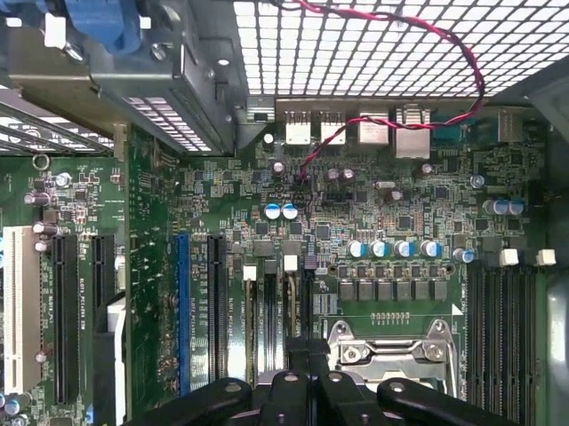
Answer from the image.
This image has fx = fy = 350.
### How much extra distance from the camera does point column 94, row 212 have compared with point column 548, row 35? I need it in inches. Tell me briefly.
That's about 3.4 inches.

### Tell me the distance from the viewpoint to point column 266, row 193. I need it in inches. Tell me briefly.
Roughly 7.6 inches from the viewpoint.

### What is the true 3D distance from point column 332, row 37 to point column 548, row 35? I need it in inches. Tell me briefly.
~2.6 inches

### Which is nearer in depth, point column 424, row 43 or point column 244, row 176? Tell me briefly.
Point column 424, row 43 is closest.

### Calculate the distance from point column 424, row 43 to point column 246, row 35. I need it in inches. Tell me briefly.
Straight line: 2.2 inches.

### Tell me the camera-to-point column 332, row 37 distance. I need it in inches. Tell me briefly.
Approximately 4.1 inches.

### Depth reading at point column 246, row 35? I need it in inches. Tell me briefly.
It's 4.1 inches away.

